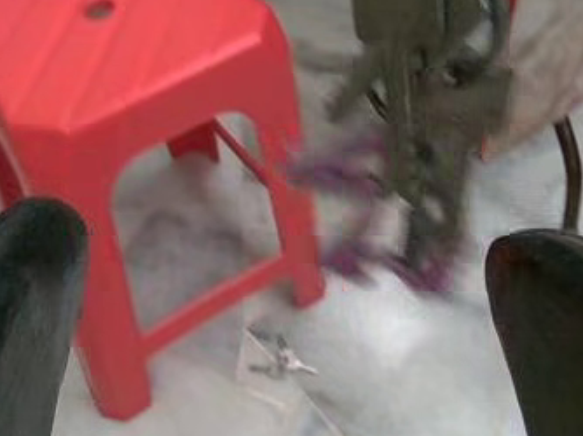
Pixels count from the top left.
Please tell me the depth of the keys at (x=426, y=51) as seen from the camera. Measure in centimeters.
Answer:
12.3 centimeters
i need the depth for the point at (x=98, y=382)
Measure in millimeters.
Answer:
807 millimeters
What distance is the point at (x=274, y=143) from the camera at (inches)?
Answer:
28.2 inches
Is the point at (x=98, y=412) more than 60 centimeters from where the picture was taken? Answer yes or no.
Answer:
yes
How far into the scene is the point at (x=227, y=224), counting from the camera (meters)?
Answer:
1.042 meters
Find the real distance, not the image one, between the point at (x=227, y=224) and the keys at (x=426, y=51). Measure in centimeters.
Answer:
92.7 centimeters
